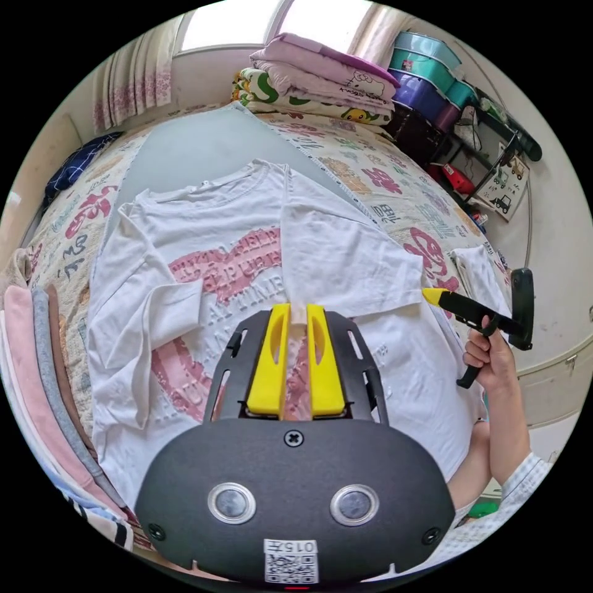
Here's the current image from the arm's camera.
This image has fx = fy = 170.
Input: Find the depth of the spot at pixel 208,233.
[A] 0.343 m
[B] 0.982 m
[C] 0.581 m
[D] 0.203 m
Output: A
Input: How far into the scene is the spot at pixel 425,372, counting from the camera?
[A] 0.156 m
[B] 0.721 m
[C] 0.336 m
[D] 0.073 m
Output: C
Input: the spot at pixel 444,379 further than 0.2 m from cam
[A] No
[B] Yes
Output: B
Input: Report the depth value at the spot at pixel 437,241.
[A] 0.605 m
[B] 0.381 m
Output: A
